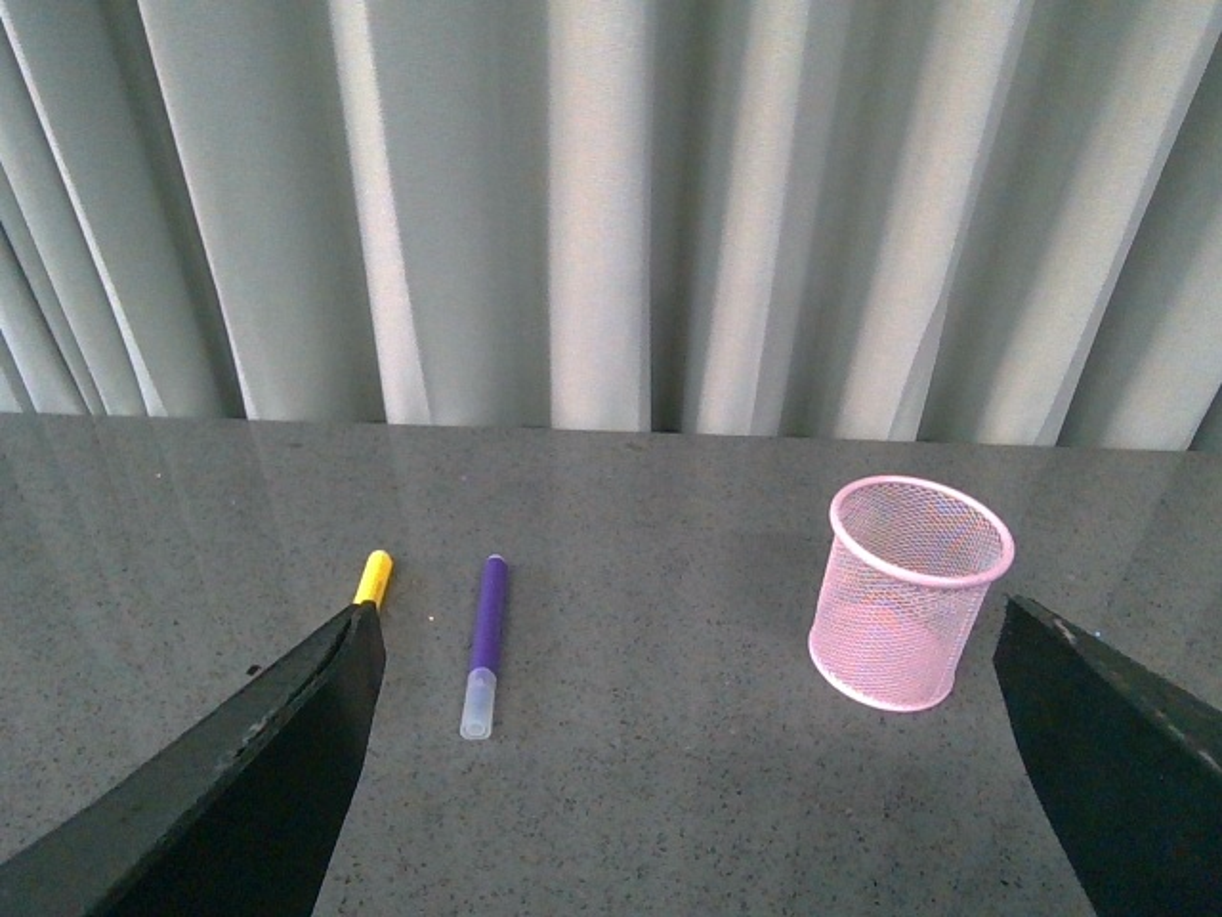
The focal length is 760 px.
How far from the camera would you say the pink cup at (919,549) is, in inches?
16.8 inches

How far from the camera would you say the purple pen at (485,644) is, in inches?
17.0 inches

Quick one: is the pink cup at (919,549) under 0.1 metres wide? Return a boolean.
True

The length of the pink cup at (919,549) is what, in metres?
0.125 metres

